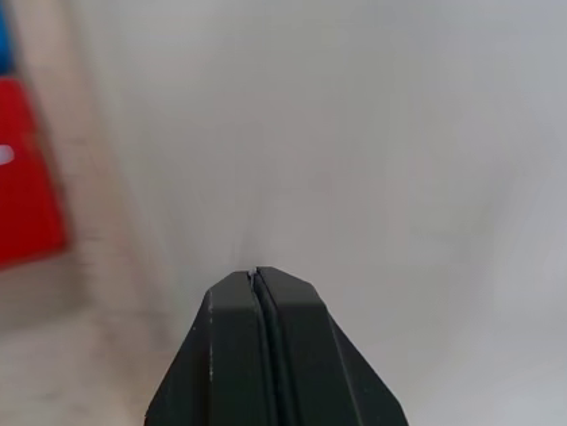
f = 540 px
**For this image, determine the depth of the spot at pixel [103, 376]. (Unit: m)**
0.092 m

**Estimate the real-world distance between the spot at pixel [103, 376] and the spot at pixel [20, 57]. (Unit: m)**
0.062 m

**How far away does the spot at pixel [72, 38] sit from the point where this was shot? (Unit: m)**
0.101 m

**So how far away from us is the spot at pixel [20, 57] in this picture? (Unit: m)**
0.098 m

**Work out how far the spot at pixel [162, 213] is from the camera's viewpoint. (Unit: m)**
0.100 m

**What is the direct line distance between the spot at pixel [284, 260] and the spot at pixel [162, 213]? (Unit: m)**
0.025 m

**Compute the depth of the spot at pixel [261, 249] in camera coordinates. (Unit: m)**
0.103 m

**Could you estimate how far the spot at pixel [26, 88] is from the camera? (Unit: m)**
0.095 m

